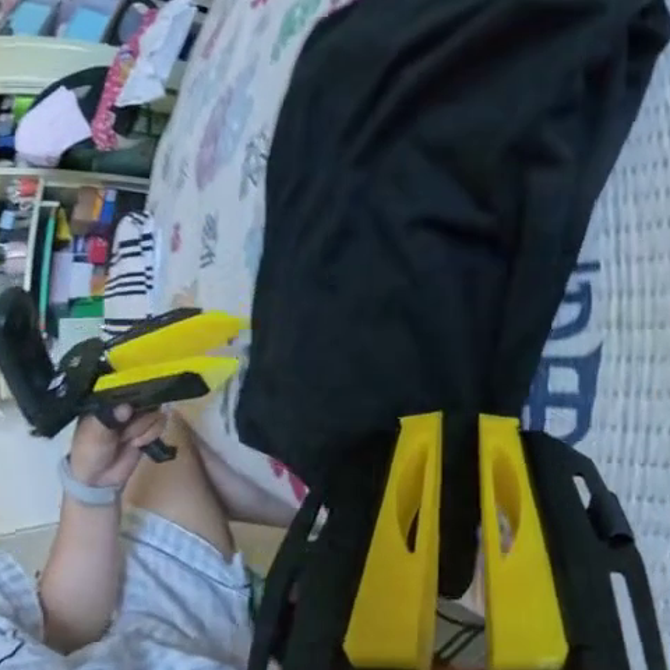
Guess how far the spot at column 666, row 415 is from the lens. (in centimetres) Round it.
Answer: 9
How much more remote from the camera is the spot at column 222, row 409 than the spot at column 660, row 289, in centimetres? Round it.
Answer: 29
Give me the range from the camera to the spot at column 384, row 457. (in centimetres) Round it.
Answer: 10
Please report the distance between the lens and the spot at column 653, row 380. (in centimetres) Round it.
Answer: 10
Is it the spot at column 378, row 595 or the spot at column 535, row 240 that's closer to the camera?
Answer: spot at column 378, row 595
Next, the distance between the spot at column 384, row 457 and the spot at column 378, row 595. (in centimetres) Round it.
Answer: 4
